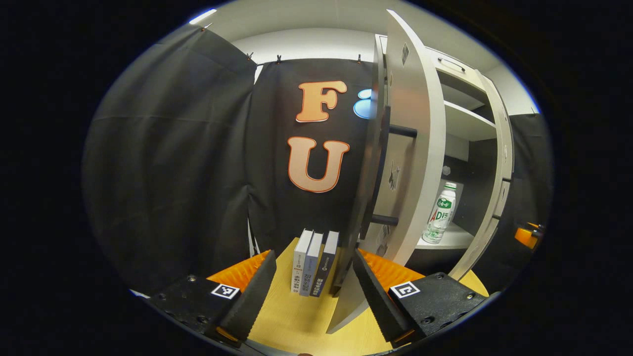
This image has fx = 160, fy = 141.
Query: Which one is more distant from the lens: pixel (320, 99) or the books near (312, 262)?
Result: pixel (320, 99)
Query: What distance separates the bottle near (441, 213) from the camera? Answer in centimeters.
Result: 31.9 cm
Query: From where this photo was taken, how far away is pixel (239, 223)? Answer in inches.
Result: 31.0 in
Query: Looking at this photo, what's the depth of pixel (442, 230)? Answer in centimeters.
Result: 31.3 cm
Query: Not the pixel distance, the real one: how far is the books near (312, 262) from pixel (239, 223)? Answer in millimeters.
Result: 590 mm
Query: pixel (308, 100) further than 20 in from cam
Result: yes
